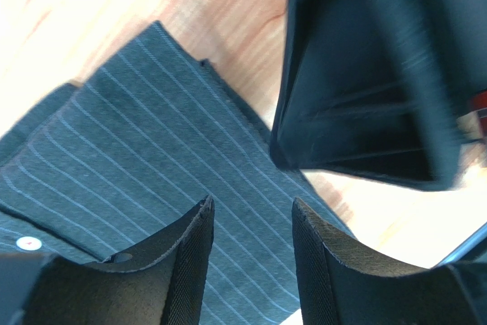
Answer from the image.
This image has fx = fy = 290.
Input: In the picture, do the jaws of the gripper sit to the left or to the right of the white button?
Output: Right.
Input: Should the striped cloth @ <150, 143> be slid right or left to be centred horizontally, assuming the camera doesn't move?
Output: Right.
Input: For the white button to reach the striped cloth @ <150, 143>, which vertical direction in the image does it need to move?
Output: Up.
